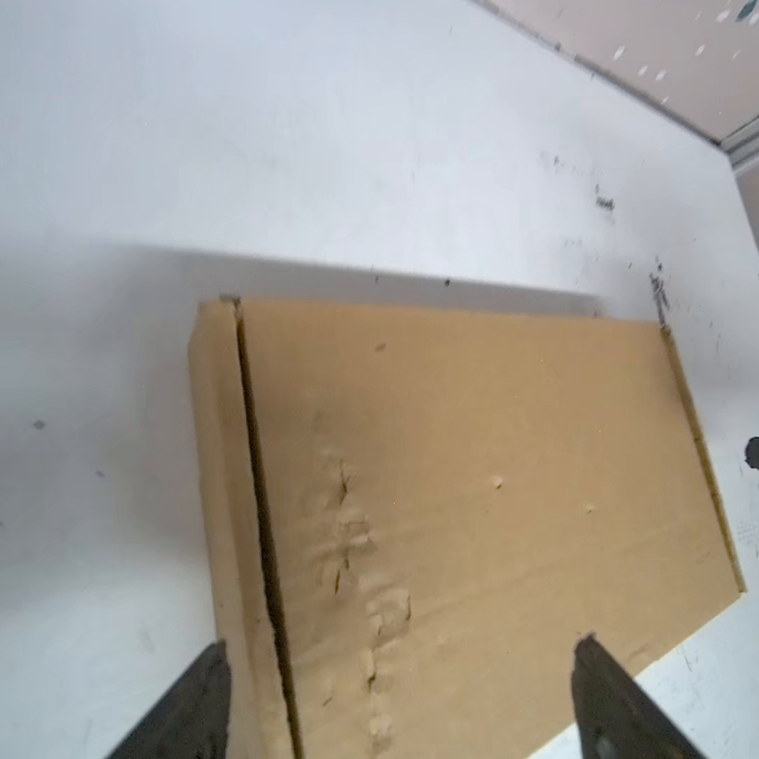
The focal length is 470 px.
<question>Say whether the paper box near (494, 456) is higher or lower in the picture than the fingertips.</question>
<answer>higher</answer>
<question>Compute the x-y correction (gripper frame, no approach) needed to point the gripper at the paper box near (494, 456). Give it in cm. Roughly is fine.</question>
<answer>4 cm right, then 2 cm down</answer>
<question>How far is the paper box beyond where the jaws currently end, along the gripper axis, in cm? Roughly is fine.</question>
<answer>10 cm</answer>
